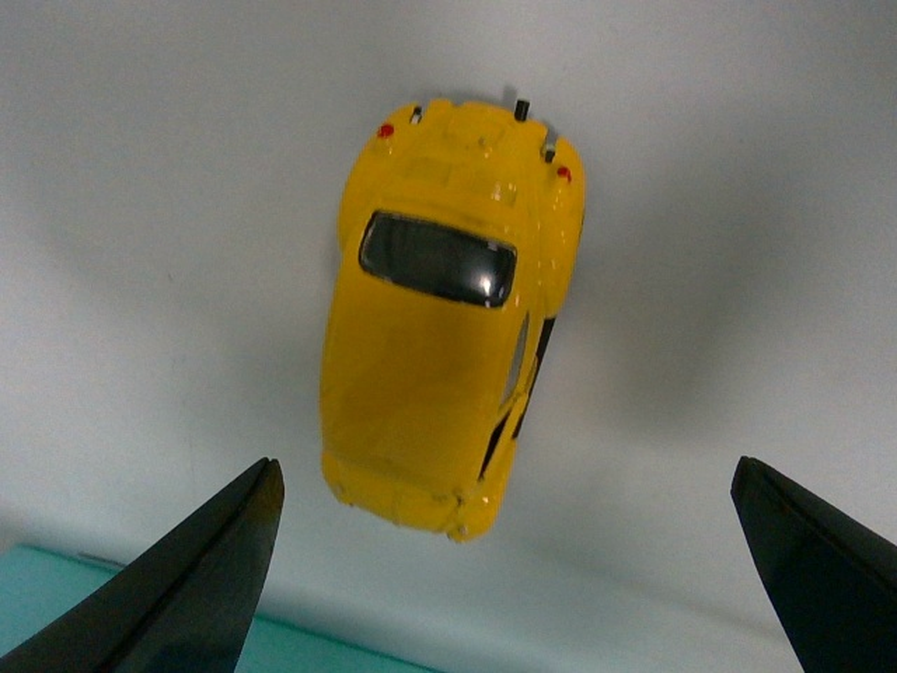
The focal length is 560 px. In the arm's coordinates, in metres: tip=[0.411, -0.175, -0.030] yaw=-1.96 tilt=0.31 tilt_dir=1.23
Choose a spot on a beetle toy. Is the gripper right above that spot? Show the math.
Beetle toy: at (442, 323)
Going straight down, the gripper lands at: (496, 462)
Gap right in the image: about -0.010 m
Gap up in the image: about 0.028 m
Image right, in the arm's axes = (cos(yaw), sin(yaw)) = (cos(-1.96), sin(-1.96)) = (-0.379, -0.925)
Image up, in the arm's axes = (-sin(yaw), cos(yaw)) = (0.925, -0.379)
Move = gap right * image right + gap up * image up = -0.010 * (-0.379, -0.925) + 0.028 * (0.925, -0.379) = (0.030, -0.001) m
New position = tip + move = (0.411, -0.175) + (0.030, -0.001) = (0.441, -0.176) m
Length of the move = sqrt(0.030^2 + (-0.001)^2) = 0.030 m
Lined up (within 0.02 m)? 0.030 >= 0.02, so no
